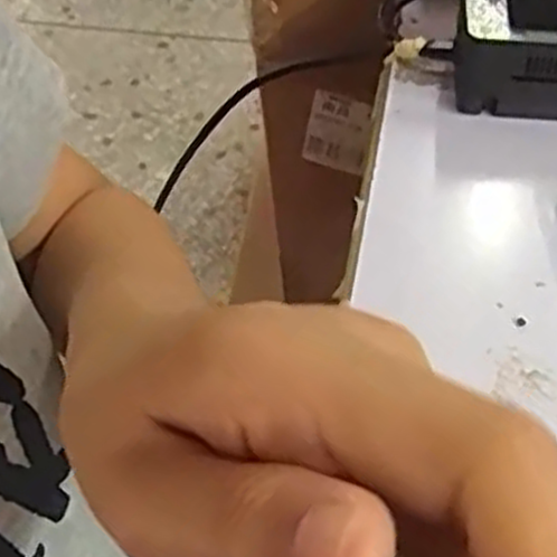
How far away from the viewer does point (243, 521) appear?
0.111 m

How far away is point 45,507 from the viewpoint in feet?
0.851

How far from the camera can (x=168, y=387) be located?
13.2 centimetres

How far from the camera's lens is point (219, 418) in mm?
123

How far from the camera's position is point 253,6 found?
2.087 feet

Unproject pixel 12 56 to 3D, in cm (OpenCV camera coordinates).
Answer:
(-8.8, -7.2, 31.3)

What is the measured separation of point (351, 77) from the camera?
633 millimetres

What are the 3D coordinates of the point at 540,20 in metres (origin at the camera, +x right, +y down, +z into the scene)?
(0.134, -0.127, 0.443)

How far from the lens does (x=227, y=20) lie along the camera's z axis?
1882 millimetres

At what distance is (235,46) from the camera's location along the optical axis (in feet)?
5.977

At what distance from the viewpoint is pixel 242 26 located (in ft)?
6.184

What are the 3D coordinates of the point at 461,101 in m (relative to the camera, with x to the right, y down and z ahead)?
(0.100, -0.093, 0.469)
